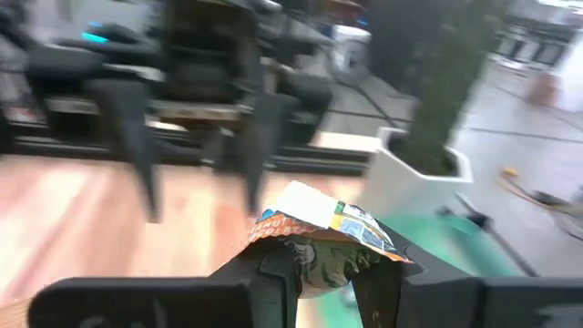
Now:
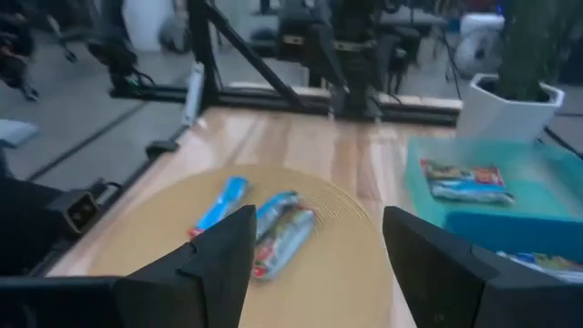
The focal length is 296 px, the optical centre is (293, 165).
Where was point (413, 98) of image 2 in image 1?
hidden
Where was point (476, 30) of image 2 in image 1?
[348, 42]
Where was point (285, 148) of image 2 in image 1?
[135, 235]
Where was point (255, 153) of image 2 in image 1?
[78, 255]
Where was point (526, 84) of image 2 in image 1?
[433, 150]
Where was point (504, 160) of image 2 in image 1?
[412, 232]
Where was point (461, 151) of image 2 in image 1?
hidden
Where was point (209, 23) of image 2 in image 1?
out of view
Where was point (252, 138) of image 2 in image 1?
[77, 221]
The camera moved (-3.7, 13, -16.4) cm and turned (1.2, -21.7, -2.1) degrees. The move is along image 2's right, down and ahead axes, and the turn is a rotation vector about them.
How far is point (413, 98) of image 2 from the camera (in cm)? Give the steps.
Match in image 1: hidden, so can't triangulate
Estimated depth ~ 79.5 cm
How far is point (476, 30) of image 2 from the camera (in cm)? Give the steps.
Match in image 1: (348, 42)
Lens distortion: small
With the camera's turn undone = (348, 42) rotated by (-1.2, 21.7, 2.1) degrees = (484, 34)
Disparity in x = 484 - 476 = 8 px, too small to triangulate
Estimated depth ~ 364.8 cm
